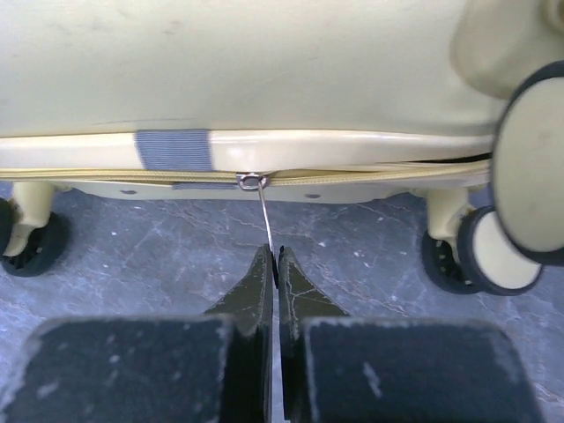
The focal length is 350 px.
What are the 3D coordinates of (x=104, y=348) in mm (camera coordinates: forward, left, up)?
(32, 17, -13)

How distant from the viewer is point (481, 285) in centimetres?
19.6

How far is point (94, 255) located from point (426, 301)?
0.838 feet

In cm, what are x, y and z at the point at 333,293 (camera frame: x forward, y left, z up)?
(25.1, -3.8, -5.9)

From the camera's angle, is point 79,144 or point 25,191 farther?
point 25,191

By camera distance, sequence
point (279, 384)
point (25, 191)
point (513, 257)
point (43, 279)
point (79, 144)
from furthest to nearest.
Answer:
point (43, 279), point (25, 191), point (513, 257), point (79, 144), point (279, 384)

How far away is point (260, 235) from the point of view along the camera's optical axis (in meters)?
0.27

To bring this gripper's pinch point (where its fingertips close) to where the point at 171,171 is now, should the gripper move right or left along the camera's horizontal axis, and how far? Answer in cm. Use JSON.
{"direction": "left", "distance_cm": 4.1}

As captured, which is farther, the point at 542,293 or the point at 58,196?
the point at 58,196

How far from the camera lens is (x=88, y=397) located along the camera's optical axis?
2.9 cm

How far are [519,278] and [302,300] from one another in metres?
0.17

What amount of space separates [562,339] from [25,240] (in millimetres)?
385

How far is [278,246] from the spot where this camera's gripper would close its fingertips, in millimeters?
114

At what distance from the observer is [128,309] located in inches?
10.18

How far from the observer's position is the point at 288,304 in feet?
0.28

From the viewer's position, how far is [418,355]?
0.103 feet

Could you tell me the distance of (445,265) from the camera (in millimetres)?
228

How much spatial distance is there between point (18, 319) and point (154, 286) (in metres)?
0.11

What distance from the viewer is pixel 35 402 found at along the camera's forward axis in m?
0.03

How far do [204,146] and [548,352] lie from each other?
0.867 feet

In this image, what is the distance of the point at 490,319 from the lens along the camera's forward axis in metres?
0.24

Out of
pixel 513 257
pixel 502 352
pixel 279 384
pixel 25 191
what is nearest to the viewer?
pixel 502 352

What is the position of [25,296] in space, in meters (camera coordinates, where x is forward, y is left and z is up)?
(0.267, 0.201, -0.066)

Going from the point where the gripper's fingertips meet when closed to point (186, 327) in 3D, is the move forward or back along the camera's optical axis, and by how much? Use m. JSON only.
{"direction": "back", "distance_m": 0.116}

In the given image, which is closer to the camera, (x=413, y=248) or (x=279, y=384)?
(x=279, y=384)

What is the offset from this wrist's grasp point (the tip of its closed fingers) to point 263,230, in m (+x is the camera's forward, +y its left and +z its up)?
(0.117, 0.013, 0.003)
